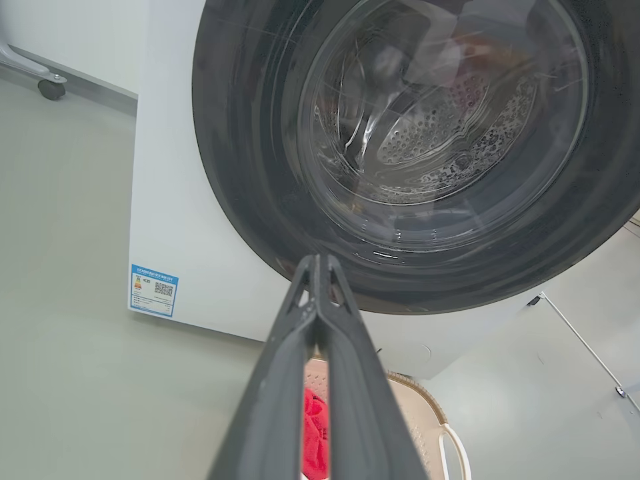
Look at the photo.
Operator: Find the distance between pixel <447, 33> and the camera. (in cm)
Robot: 31.8 cm
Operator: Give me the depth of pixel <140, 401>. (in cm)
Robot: 47.3 cm
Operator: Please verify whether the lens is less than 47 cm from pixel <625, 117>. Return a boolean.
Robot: True
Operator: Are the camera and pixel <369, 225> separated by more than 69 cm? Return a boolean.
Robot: False
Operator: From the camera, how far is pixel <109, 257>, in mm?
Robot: 632 mm
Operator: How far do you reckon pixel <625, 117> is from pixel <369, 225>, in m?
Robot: 0.280 m
